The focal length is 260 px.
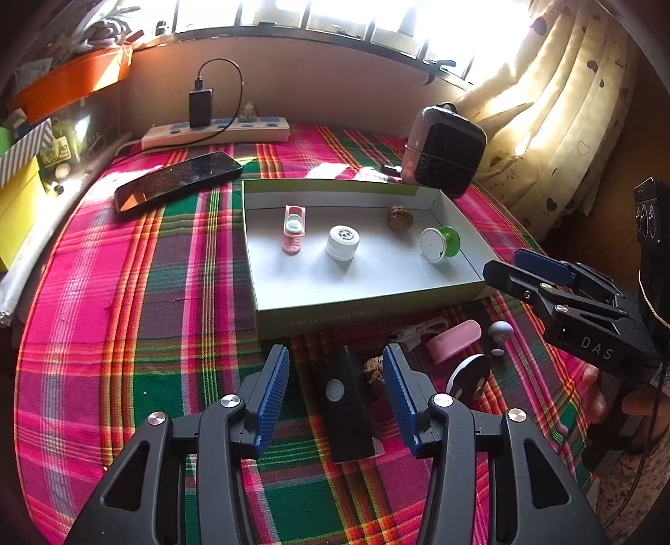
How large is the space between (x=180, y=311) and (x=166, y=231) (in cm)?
9.5

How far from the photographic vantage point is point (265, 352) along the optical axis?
161 millimetres

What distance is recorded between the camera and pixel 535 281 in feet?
0.40

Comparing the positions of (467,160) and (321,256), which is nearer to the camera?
(321,256)

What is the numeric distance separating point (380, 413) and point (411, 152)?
32.7 centimetres

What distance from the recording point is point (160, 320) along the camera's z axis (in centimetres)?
15.3

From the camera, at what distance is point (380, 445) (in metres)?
0.12

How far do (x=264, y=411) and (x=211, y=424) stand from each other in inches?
0.74

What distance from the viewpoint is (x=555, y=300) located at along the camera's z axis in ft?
0.34

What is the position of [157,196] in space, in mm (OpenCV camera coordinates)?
(-190, -95, 217)

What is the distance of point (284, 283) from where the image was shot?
0.20 m

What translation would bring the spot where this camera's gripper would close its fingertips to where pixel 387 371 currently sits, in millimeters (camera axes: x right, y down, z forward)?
(23, 3, -23)

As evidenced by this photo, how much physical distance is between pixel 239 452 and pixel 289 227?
171 millimetres

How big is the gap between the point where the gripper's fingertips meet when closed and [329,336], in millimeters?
48

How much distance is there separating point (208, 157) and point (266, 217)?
0.15m

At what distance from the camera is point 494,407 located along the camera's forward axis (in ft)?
0.54

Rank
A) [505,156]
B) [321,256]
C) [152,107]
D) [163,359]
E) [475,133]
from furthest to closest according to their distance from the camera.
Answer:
[505,156]
[152,107]
[475,133]
[321,256]
[163,359]

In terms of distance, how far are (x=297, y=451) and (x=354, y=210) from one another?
0.24 meters

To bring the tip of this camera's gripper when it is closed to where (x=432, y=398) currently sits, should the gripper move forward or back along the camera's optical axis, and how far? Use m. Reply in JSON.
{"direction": "back", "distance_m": 0.054}

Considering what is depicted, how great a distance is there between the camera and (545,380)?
0.19 metres

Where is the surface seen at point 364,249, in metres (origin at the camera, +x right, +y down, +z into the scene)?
(0.028, -0.034, 0.243)

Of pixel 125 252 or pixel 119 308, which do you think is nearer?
pixel 119 308

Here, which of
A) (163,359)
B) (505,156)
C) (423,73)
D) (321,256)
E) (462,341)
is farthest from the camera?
(505,156)

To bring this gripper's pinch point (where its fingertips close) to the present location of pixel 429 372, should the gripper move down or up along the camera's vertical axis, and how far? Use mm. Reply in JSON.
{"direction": "down", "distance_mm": 31}

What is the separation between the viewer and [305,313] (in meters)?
0.15

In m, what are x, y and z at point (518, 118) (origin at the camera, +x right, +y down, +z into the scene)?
(0.487, -0.444, 0.447)

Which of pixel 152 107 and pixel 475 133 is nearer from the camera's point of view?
pixel 475 133
